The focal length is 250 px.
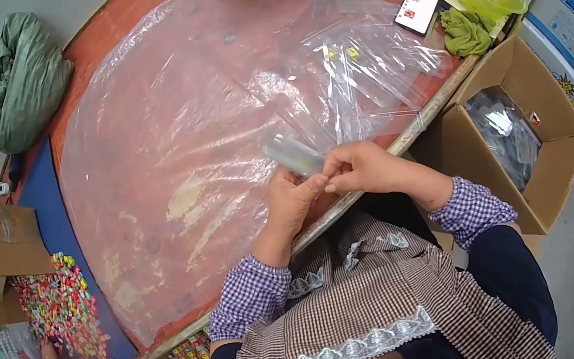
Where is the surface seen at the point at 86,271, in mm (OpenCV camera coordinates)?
(-537, 258, 488)

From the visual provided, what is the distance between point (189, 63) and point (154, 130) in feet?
0.565

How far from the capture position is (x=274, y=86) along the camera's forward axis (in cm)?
45.3

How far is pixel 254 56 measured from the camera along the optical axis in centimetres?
47.6

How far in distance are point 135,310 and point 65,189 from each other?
41.6 cm

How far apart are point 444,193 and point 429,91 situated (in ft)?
0.707

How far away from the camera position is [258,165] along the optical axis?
44.0 centimetres

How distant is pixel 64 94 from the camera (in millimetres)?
600

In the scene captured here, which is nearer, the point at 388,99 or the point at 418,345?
the point at 418,345

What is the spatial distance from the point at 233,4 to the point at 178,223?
21.03 inches

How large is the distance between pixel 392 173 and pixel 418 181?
3.6 cm

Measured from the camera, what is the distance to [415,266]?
0.260 metres

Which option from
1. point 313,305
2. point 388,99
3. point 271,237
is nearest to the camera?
point 313,305

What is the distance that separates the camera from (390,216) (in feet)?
3.980

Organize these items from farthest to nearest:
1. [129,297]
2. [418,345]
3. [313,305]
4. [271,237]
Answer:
[129,297], [271,237], [313,305], [418,345]

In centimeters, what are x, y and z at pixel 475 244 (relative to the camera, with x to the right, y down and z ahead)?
(25.9, 9.5, 27.1)

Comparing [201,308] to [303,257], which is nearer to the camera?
[201,308]

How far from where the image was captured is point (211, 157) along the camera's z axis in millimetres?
462

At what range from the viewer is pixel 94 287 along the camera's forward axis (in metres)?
0.476

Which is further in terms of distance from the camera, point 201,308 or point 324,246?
point 324,246

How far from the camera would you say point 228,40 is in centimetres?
49.4

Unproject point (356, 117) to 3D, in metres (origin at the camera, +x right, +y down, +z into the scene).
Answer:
(0.120, -0.105, 0.416)

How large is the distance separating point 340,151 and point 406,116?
0.173 meters
